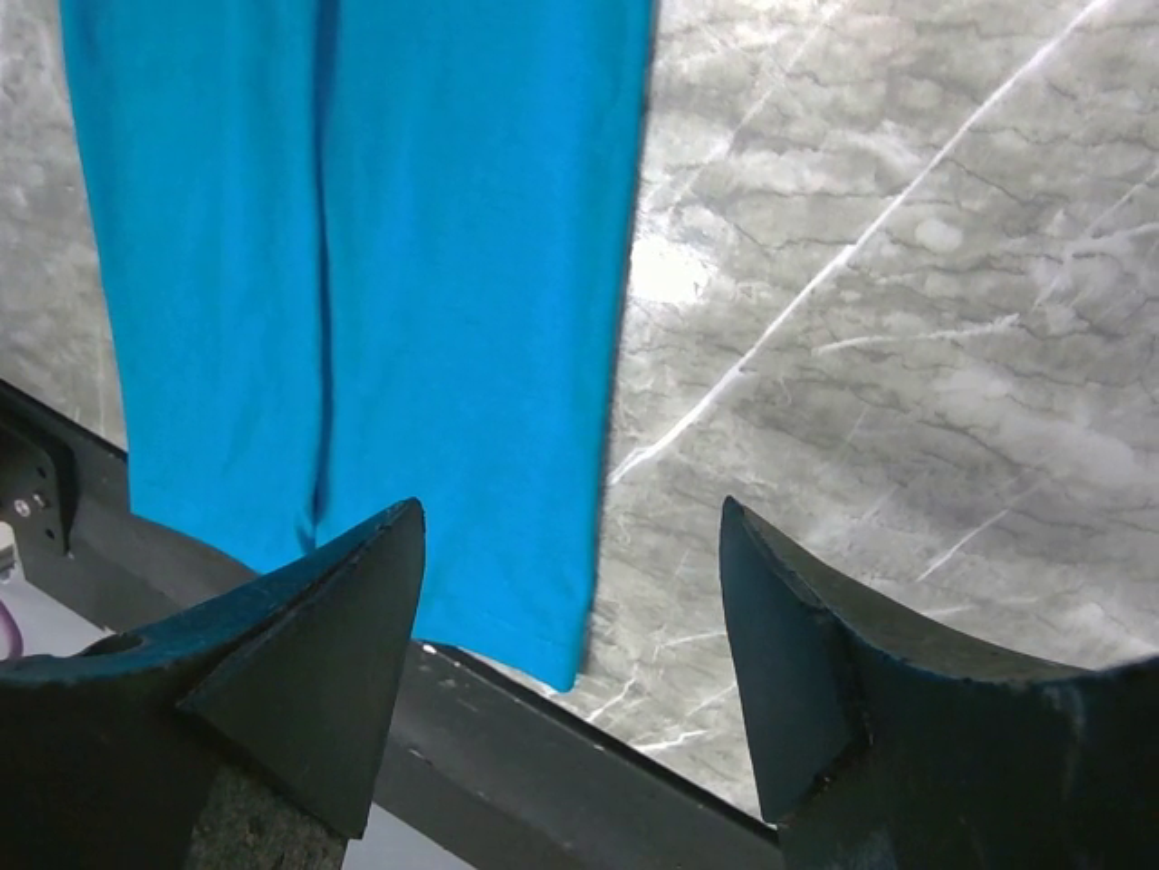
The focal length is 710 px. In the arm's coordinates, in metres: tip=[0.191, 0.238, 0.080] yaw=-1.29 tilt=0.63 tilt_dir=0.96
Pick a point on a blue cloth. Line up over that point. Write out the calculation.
Blue cloth: pixel (359, 203)
Where the gripper would land: (679, 409)
Gap right in the image ~ -0.107 m
Gap up in the image ~ 0.054 m
Image right, in the arm's axes = (cos(yaw), sin(yaw)) = (cos(-1.29), sin(-1.29)) = (0.277, -0.961)
Image up, in the arm's axes = (-sin(yaw), cos(yaw)) = (0.961, 0.277)
Move = gap right * image right + gap up * image up = -0.107 * (0.277, -0.961) + 0.054 * (0.961, 0.277) = (0.022, 0.118) m
New position = tip + move = (0.191, 0.238) + (0.022, 0.118) = (0.213, 0.356) m
Length of the move = sqrt(0.022**2 + 0.118**2) = 0.120 m
Lined up already (within 0.02 m)? 0.120 >= 0.02, so no
